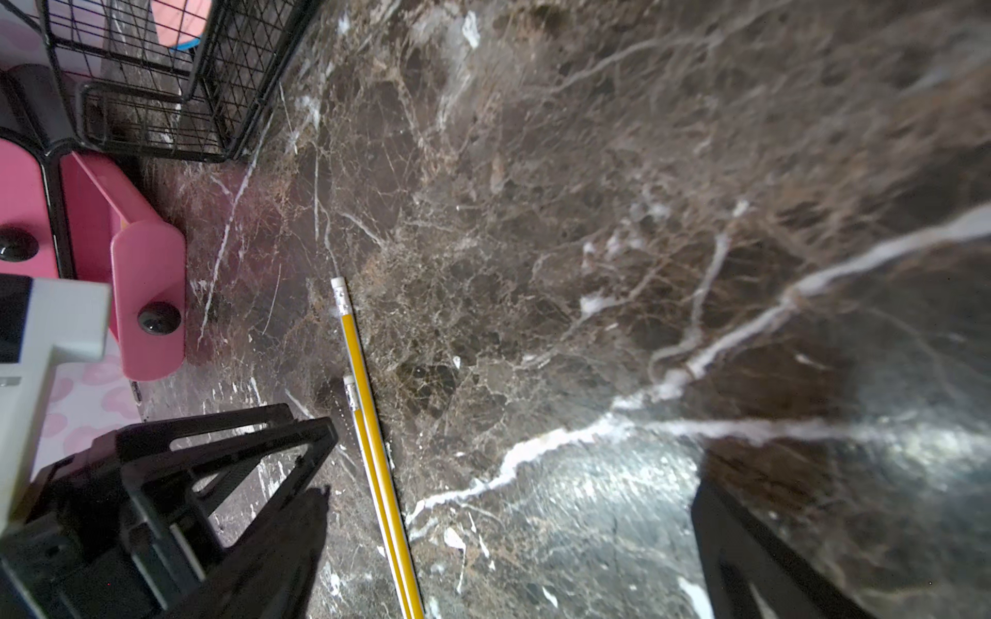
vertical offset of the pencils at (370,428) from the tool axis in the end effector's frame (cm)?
Down 5.2 centimeters.
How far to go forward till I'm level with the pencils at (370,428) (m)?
0.082 meters.
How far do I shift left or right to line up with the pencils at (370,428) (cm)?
Left 7.2 centimeters.
